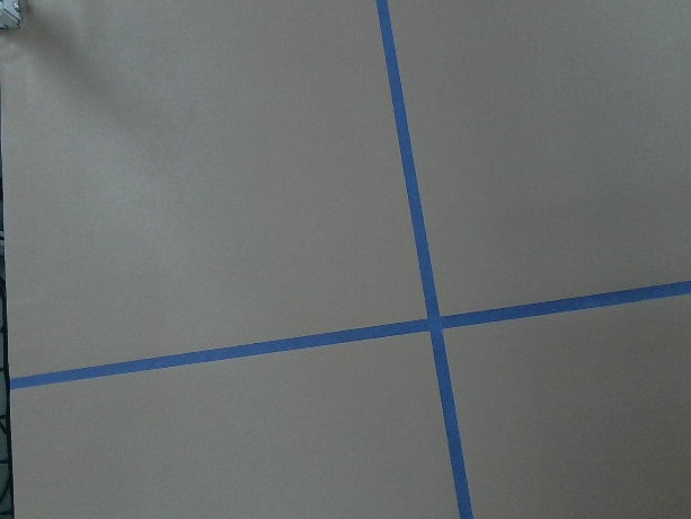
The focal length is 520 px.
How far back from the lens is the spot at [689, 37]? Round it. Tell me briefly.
Somewhere near 42 cm.
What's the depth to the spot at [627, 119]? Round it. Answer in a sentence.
It's about 42 cm away.
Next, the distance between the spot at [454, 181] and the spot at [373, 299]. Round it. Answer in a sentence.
I get 12 cm.
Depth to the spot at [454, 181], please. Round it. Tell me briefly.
Looks like 44 cm.
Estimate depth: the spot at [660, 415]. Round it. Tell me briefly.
39 cm from the camera.
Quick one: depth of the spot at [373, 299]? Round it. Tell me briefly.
Estimated at 44 cm.
